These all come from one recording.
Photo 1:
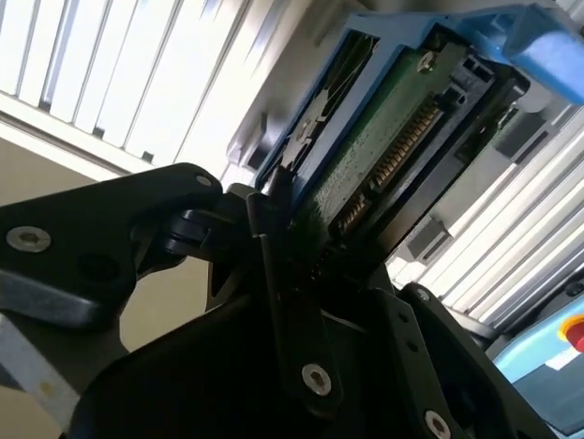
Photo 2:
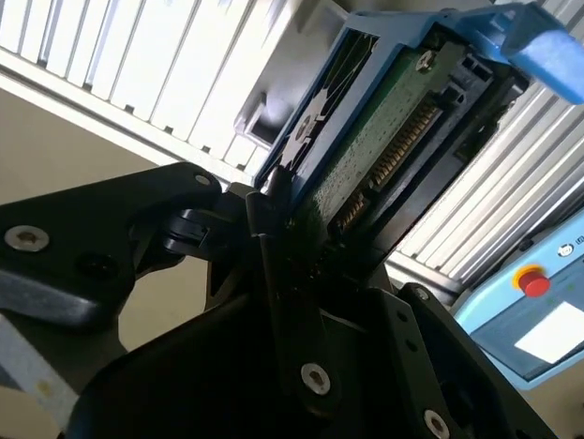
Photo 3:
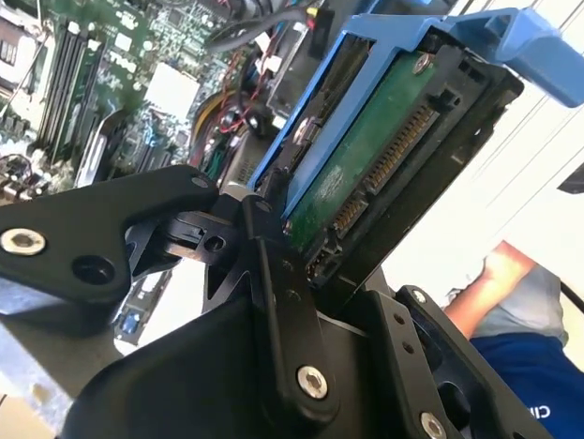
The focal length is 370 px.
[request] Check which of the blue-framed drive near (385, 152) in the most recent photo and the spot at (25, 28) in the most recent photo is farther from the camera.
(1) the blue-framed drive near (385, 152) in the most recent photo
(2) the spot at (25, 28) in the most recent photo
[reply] 2
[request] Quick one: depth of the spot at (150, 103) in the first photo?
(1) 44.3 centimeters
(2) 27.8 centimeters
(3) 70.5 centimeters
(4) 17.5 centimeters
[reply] 2
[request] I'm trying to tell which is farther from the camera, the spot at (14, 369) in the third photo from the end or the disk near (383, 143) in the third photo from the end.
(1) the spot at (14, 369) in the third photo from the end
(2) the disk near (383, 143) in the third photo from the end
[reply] 2
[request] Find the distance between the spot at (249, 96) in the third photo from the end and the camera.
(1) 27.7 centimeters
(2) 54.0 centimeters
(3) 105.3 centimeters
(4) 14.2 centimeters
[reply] 1
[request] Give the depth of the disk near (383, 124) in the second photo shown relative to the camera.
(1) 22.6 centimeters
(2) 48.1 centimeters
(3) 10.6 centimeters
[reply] 3
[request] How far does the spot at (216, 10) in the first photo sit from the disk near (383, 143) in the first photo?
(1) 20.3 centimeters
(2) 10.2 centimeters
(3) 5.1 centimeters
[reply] 1
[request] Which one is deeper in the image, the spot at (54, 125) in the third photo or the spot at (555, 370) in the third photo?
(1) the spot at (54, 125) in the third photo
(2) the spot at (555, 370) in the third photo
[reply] 2
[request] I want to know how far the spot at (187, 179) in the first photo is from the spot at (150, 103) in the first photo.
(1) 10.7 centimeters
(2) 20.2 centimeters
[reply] 2
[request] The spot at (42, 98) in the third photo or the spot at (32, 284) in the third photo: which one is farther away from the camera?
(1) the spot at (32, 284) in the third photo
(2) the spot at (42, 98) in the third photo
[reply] 2
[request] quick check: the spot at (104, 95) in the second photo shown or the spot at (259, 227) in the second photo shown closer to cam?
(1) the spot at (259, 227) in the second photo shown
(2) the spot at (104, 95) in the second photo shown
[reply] 1
